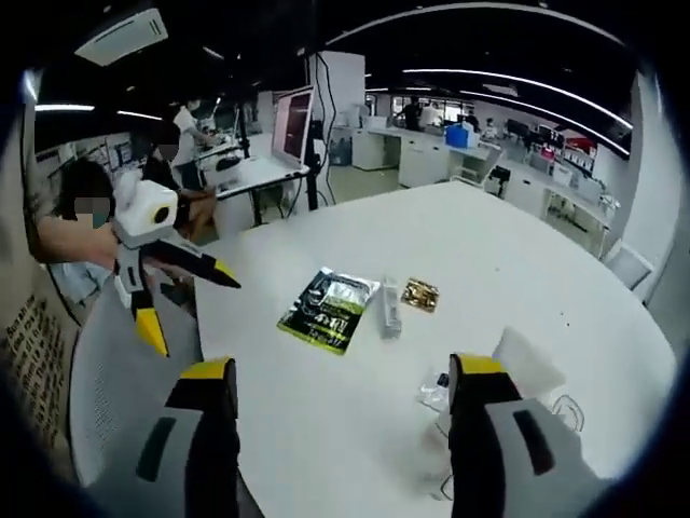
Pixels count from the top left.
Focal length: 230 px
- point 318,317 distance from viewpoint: 354 mm
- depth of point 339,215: 655 mm
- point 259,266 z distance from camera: 466 mm
